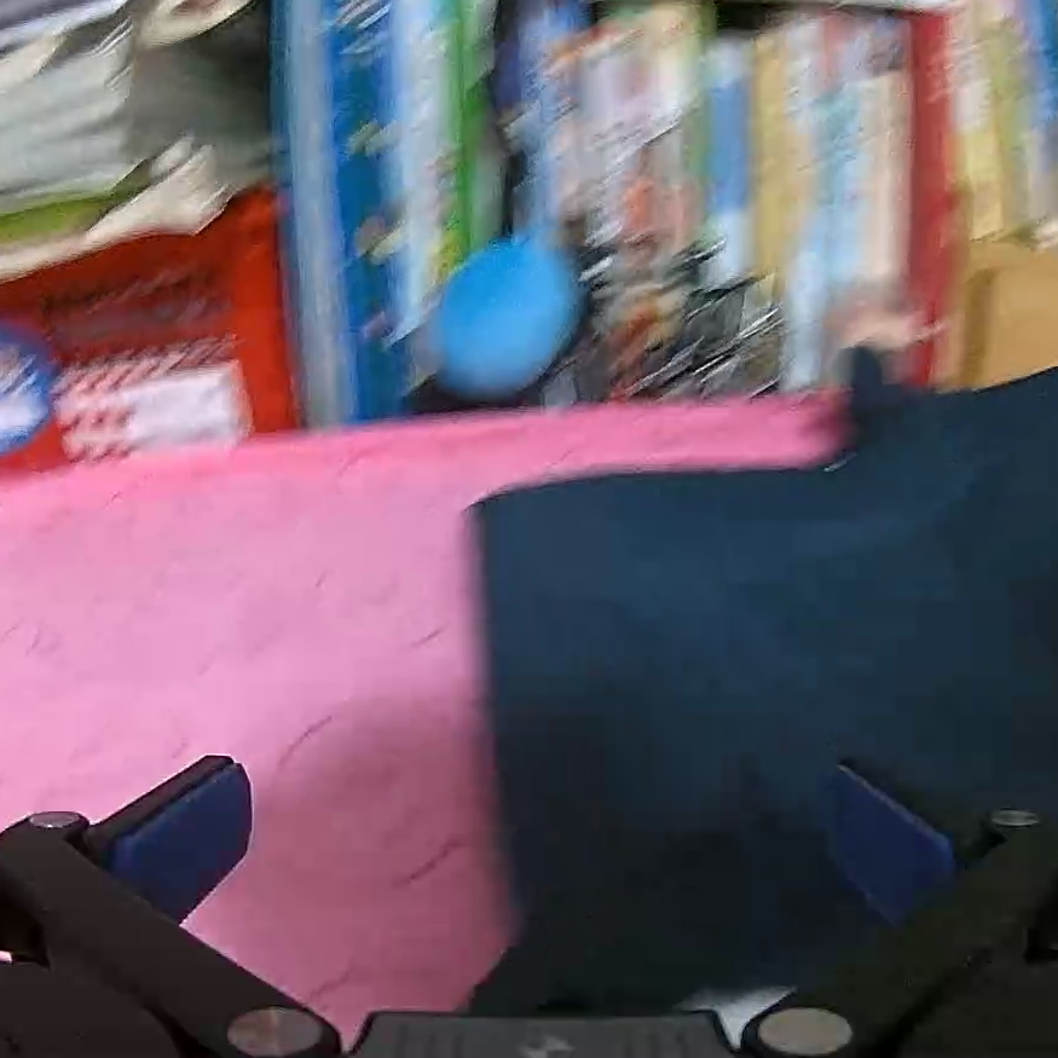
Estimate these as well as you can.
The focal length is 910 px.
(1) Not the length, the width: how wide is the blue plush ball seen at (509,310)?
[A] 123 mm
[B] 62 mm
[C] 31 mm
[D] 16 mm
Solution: [B]
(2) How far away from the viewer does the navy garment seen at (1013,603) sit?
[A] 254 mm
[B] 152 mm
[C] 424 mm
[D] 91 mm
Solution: [A]
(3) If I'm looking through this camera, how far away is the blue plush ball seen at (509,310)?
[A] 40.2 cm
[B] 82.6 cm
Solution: [A]
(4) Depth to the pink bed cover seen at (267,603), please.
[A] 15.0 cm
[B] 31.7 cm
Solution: [B]
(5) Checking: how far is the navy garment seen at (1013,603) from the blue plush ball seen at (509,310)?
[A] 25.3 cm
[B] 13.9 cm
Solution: [A]
